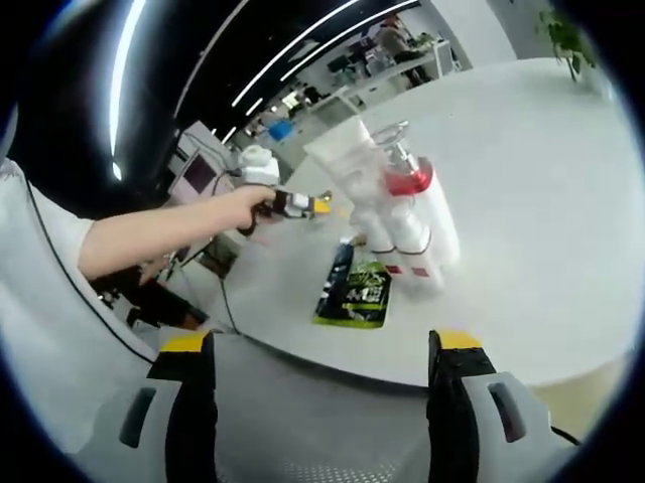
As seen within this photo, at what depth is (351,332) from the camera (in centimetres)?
24.9

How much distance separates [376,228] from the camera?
176 millimetres

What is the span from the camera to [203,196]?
79.4 cm

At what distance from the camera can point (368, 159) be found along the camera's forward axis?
0.557 ft

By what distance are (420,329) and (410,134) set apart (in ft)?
1.663

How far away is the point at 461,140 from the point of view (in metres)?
0.335

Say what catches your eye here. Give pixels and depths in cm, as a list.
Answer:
- red collar (403, 179): 15.5 cm
- green sachet (364, 293): 27.4 cm
- dark tube (336, 274): 33.2 cm

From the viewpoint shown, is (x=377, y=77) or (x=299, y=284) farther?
(x=377, y=77)

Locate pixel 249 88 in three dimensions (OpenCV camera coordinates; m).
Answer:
(-1.790, -3.930, 4.181)

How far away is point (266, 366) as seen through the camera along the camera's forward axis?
0.297m

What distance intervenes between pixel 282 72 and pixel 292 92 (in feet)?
2.058

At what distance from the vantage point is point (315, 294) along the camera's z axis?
0.338 m

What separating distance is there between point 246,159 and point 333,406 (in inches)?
15.08

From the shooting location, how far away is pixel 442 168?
0.325 metres

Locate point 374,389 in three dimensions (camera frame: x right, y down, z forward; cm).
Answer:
(5.8, 15.7, 18.1)

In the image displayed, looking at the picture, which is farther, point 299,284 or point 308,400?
point 299,284

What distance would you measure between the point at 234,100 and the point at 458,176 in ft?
19.363

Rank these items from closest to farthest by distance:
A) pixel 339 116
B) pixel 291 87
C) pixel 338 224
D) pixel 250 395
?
pixel 250 395
pixel 338 224
pixel 339 116
pixel 291 87
